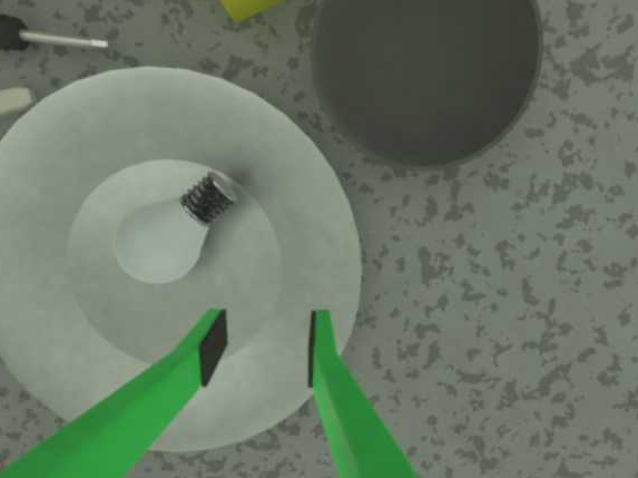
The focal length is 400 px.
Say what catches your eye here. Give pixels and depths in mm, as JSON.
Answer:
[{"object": "screwdriver", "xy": [20, 35], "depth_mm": 261}, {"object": "bowl", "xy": [425, 62], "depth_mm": 266}, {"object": "USB stick", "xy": [5, 103], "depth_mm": 272}, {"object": "plate", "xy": [127, 323], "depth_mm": 300}, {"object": "bulb", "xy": [170, 231], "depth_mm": 241}]

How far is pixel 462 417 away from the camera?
310mm

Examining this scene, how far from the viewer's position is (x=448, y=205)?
285 millimetres

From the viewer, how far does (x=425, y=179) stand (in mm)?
282

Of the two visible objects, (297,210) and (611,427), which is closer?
(297,210)

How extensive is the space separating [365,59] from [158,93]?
0.452 ft

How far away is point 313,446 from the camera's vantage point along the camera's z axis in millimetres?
317

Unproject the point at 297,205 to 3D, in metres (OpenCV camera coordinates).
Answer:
(-0.014, -0.023, 0.276)

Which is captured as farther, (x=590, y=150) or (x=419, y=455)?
(x=419, y=455)

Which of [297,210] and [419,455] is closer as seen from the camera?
[297,210]

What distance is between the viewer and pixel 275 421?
291mm

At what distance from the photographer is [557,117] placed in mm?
274

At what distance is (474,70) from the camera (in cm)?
26.1

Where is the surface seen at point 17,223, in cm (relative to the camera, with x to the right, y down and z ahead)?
(-20.7, -1.1, 28.0)

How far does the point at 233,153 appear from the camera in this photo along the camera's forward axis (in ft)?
0.898

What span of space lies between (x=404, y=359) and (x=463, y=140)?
0.544 ft

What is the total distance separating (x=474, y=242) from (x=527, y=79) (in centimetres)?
11.3

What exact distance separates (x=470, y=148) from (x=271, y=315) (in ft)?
0.588
